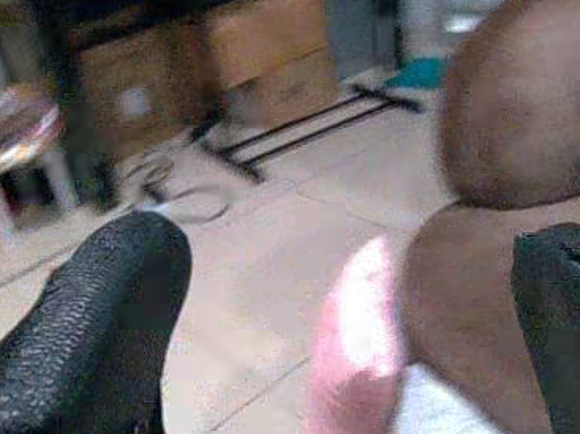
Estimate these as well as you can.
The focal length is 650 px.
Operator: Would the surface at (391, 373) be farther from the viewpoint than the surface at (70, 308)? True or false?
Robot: True
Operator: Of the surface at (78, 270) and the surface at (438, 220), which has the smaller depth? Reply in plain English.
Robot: The surface at (78, 270) is the nearer one.
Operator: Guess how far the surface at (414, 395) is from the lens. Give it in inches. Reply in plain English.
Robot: I'd estimate 28.0 inches.
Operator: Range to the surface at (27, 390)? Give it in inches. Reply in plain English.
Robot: Somewhere near 2.4 inches.
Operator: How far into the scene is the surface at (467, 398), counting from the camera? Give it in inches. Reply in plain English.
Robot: It's roughly 27.4 inches from the lens.
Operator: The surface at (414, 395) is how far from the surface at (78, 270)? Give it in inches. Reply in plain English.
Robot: 26.9 inches or so.
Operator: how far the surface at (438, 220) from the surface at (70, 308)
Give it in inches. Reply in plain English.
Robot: Looks like 36.4 inches.
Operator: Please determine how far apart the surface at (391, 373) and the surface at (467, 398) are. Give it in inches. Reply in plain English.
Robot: roughly 4.7 inches
